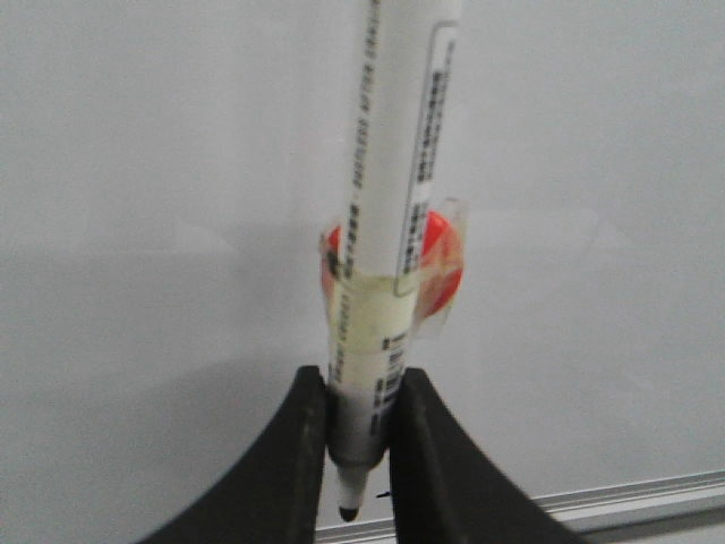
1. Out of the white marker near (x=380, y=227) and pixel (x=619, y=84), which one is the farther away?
pixel (x=619, y=84)
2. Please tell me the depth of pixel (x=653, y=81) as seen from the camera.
about 14.6 cm
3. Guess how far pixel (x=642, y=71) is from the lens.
about 14.4 cm
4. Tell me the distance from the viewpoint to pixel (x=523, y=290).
about 16.6 cm
